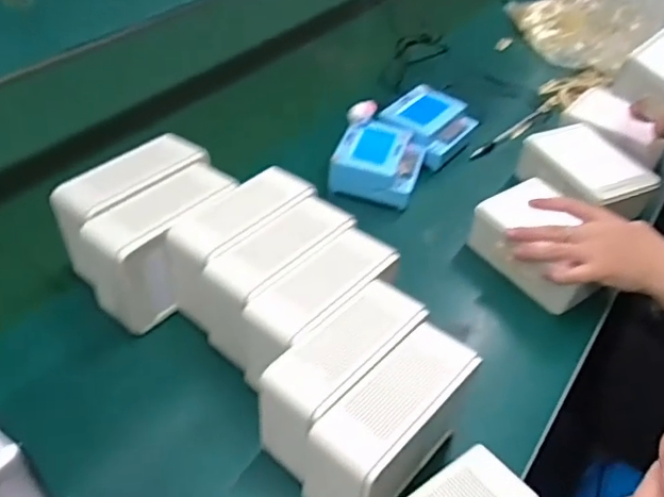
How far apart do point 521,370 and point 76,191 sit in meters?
0.480

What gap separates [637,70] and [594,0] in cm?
43.4

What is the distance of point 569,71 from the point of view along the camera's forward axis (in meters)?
1.035

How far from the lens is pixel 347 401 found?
1.337ft

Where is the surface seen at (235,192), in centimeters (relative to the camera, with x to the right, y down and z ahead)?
(-8.7, -5.0, 55.4)

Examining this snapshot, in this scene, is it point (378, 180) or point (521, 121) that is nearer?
point (378, 180)

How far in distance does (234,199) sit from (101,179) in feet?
0.398

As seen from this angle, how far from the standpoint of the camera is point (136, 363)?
1.760ft

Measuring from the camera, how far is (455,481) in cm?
35.9

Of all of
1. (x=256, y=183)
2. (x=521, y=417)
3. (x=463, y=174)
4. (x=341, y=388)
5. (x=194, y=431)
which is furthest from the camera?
(x=463, y=174)

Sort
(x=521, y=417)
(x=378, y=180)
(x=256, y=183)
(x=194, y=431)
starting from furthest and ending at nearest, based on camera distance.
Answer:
(x=378, y=180), (x=521, y=417), (x=256, y=183), (x=194, y=431)

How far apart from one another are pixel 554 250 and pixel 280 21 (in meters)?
1.021

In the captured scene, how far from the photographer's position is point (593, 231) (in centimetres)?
59.8

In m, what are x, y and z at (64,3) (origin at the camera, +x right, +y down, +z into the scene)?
(-0.472, -0.429, 1.110)

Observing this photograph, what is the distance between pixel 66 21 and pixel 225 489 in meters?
0.953

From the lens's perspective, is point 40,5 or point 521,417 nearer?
point 521,417

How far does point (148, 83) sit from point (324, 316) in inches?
34.12

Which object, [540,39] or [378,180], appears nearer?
[378,180]

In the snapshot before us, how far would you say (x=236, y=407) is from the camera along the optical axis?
512 millimetres

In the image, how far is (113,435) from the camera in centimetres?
48.3

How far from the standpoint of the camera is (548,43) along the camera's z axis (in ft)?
3.543

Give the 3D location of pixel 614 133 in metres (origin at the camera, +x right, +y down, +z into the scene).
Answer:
(0.371, -0.150, 0.804)

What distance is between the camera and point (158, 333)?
0.561 m
